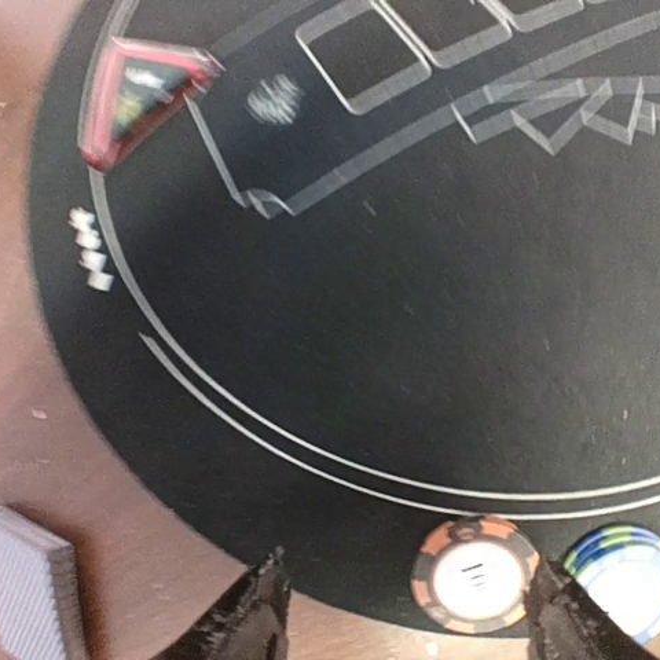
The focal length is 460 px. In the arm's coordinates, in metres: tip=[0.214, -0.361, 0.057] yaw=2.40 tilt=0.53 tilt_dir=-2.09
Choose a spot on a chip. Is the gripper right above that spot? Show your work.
Chip: at (476, 564)
Going straight down, the gripper lands at: (424, 525)
Gap right in the picture ≈ 0.016 m
Gap up in the picture ≈ -0.011 m
Picture right, in the arm's axes = (cos(yaw), sin(yaw)) = (cos(2.40), sin(2.40)) = (-0.737, 0.675)
Picture up, in the arm's axes = (-sin(yaw), cos(yaw)) = (-0.675, -0.737)
Move = gap right × picture right + gap up × picture up = 0.016 × (-0.737, 0.675) + (-0.011) × (-0.675, -0.737) = (-0.004, 0.019) m
Goal = tip + move = (0.214, -0.361) + (-0.004, 0.019) = (0.210, -0.342) m
Distance to move = √((-0.004)² + 0.019²) = 0.019 m
Lined up (within 0.02 m)? 0.019 < 0.02, so yes
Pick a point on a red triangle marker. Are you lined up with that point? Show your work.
Red triangle marker: at (146, 79)
Going straight down, the gripper lands at: (424, 525)
Gap right in the picture ≈ -0.117 m
Gap up in the picture ≈ 0.172 m
Picture right, in the arm's axes = (cos(yaw), sin(yaw)) = (cos(2.40), sin(2.40)) = (-0.737, 0.675)
Picture up, in the arm's axes = (-sin(yaw), cos(yaw)) = (-0.675, -0.737)
Move = gap right × picture right + gap up × picture up = -0.117 × (-0.737, 0.675) + 0.172 × (-0.675, -0.737) = (-0.030, -0.206) m
Goal = tip + move = (0.214, -0.361) + (-0.030, -0.206) = (0.184, -0.567) m
Distance to move = √((-0.030)² + (-0.206)²) = 0.208 m
Lined up (within 0.02 m)? 0.208 ≥ 0.02, so no
